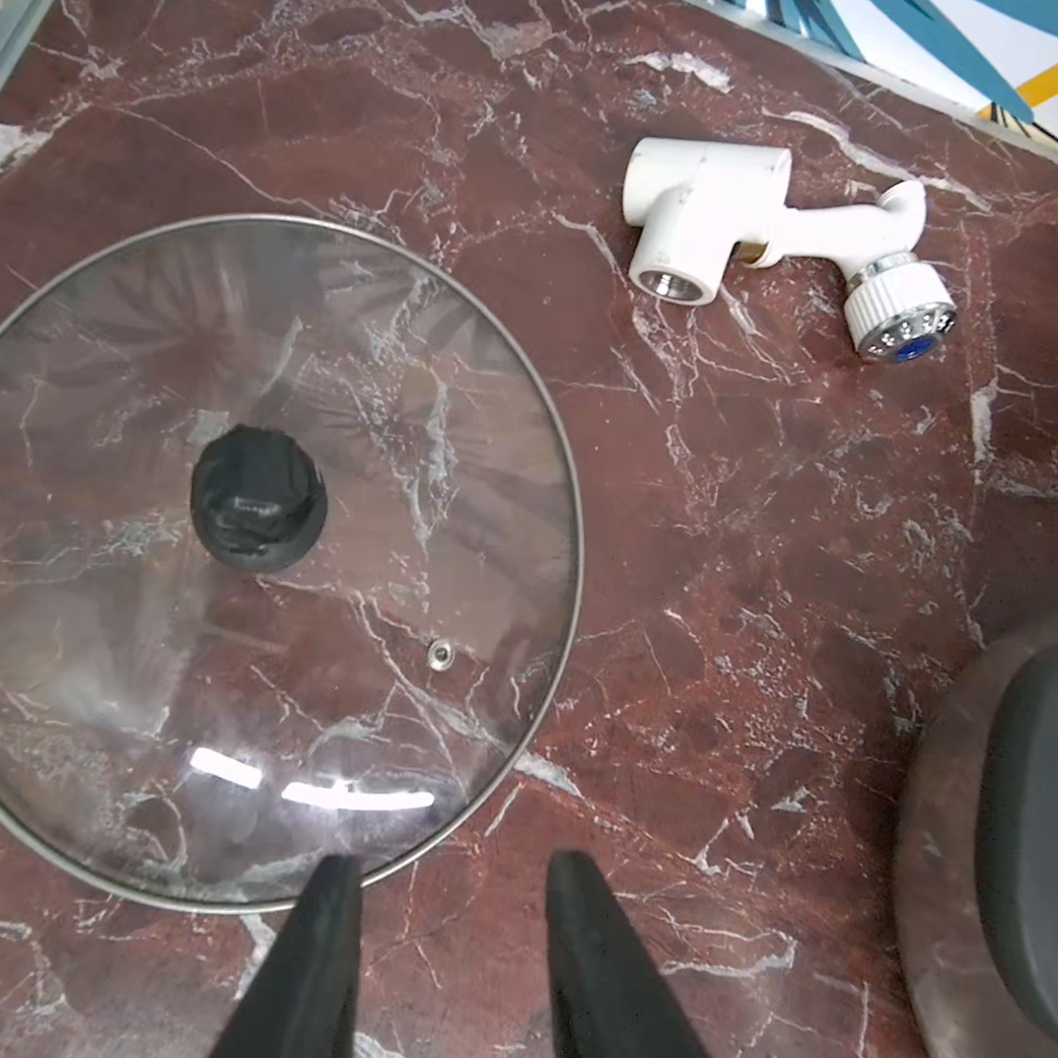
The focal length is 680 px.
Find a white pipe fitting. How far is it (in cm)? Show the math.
Pixel: (713, 214)
Edge pixels: (622, 203), (941, 283)
Span in the image = √((941 - 622)² + (283 - 203)²) = 329 px
Physical span ≈ 13.9 cm
Depth = focal length × physical span / span in the image = 680 × 13.9 / 329 = 28.7 cm
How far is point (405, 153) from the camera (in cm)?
30.9
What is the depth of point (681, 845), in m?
0.26
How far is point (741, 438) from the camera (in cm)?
30.3
